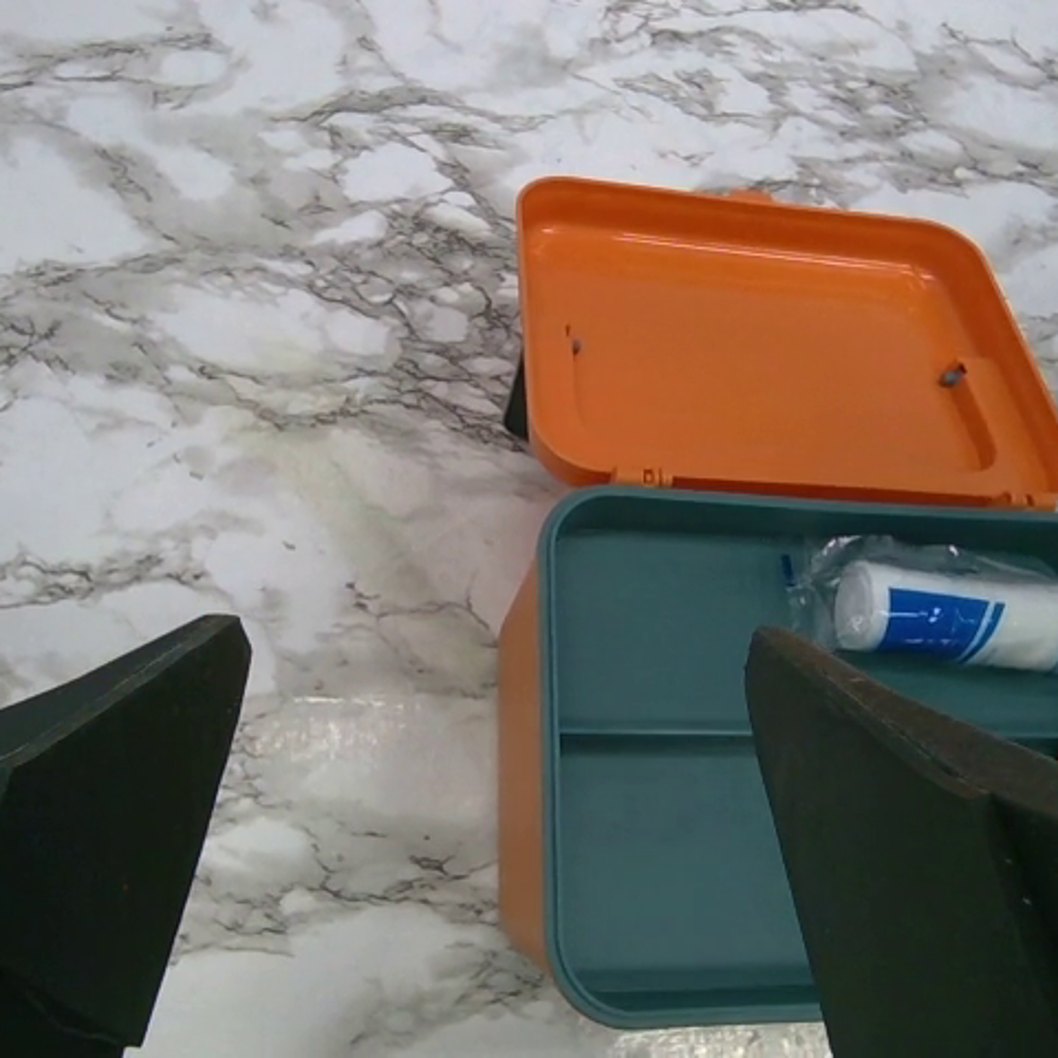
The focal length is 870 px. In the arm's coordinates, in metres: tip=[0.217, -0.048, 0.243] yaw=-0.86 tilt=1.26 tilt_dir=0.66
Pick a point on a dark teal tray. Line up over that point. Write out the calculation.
Dark teal tray: at (673, 920)
Spot straight below the gripper: (412, 789)
Offset right in the picture ≈ 0.075 m
Offset up in the picture ≈ -0.048 m
Picture right, in the arm's axes = (cos(yaw), sin(yaw)) = (cos(-0.86), sin(-0.86)) = (0.652, -0.758)
Picture up, in the arm's axes = (-sin(yaw), cos(yaw)) = (0.758, 0.652)
Move = offset right · picture right + offset up · picture up = 0.075 · (0.652, -0.758) + (-0.048) · (0.758, 0.652) = (0.013, -0.088) m
Goal = tip + move = (0.217, -0.048) + (0.013, -0.088) = (0.230, -0.136) m
Length of the move = √(0.013² + (-0.088)²) = 0.089 m
Lined up to begin with (within 0.02 m)? 0.089 ≥ 0.02, so no
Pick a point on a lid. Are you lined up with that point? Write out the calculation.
Lid: at (741, 342)
Spot straight below the gripper: (412, 789)
Offset right in the picture ≈ 0.127 m
Offset up in the picture ≈ 0.178 m
Picture right, in the arm's axes = (cos(yaw), sin(yaw)) = (cos(-0.86), sin(-0.86)) = (0.652, -0.758)
Picture up, in the arm's axes = (-sin(yaw), cos(yaw)) = (0.758, 0.652)
Move = offset right · picture right + offset up · picture up = 0.127 · (0.652, -0.758) + 0.178 · (0.758, 0.652) = (0.218, 0.020) m
Goal = tip + move = (0.217, -0.048) + (0.218, 0.020) = (0.435, -0.028) m
Length of the move = √(0.218² + 0.020²) = 0.219 m
Lined up (within 0.02 m)? 0.219 ≥ 0.02, so no
